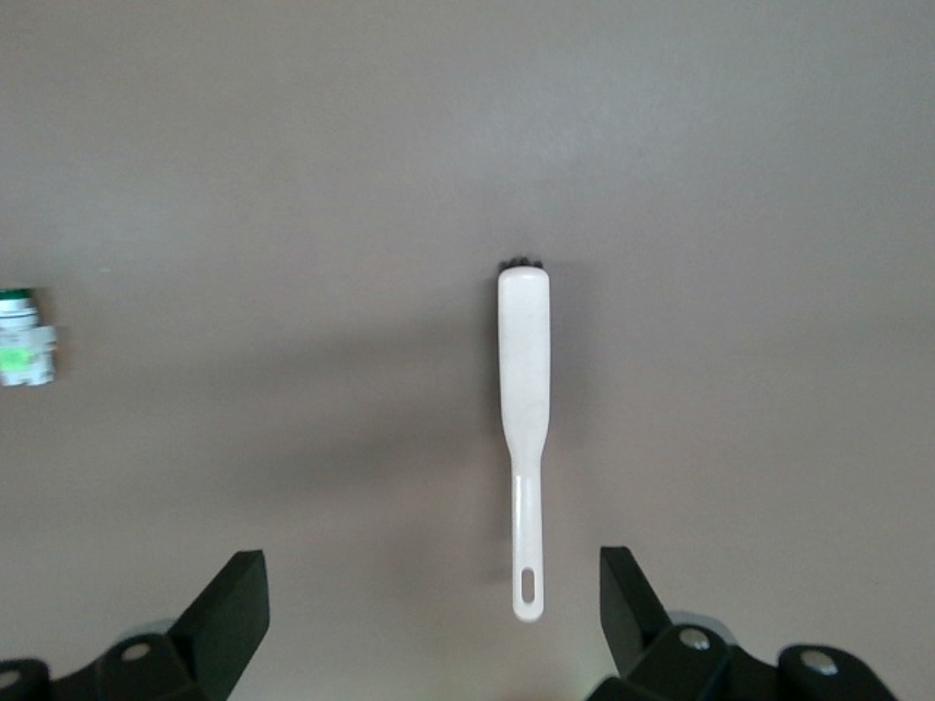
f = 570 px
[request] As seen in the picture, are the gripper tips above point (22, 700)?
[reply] Yes.
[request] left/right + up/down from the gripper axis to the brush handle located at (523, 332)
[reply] Right: 2.1 inches and up: 1.7 inches.
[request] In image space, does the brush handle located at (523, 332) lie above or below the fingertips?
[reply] Above.
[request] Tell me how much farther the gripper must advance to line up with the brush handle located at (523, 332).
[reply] 10.8 inches.
